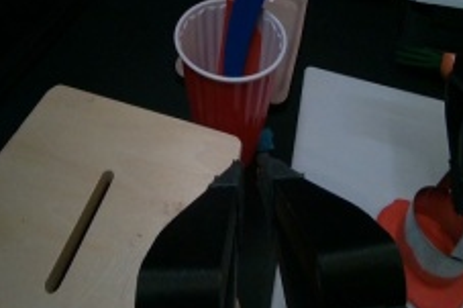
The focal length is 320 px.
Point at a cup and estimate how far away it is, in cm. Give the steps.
Position in the image: (237, 107)
Edges: (183, 66), (271, 91)
Size in pixels = √((271 - 183)² + (91 - 66)²) = 91 px
Real size ≈ 7.5 cm
Distance from the camera = focal length × real size / size in pixels = 320 × 7.5 / 91 = 26.4 cm
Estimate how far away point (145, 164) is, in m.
0.199
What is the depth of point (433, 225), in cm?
24.6
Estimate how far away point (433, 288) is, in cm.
25.5
